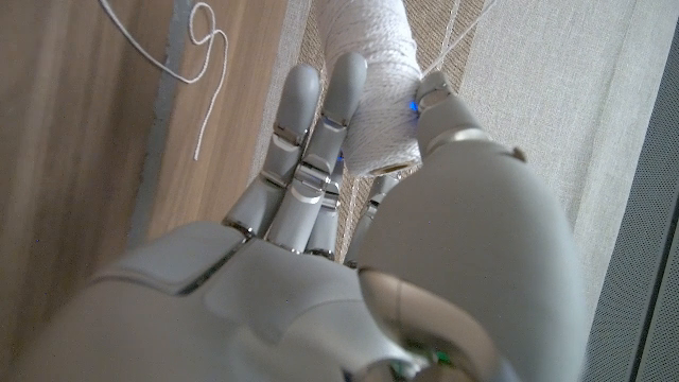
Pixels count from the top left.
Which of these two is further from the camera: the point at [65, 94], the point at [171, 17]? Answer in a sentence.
Of the point at [65, 94] and the point at [171, 17], the more remote from the camera is the point at [171, 17].
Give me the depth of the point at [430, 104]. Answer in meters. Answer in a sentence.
The distance between the camera and the point at [430, 104] comes out to 0.098 m.
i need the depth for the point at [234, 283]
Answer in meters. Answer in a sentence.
The picture puts the point at [234, 283] at a depth of 0.061 m.
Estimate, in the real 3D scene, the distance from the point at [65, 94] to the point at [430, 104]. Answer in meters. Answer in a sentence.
A string stretched from the point at [65, 94] to the point at [430, 104] would measure 0.172 m.
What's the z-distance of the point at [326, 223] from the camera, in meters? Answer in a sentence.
The point at [326, 223] is at a depth of 0.120 m.
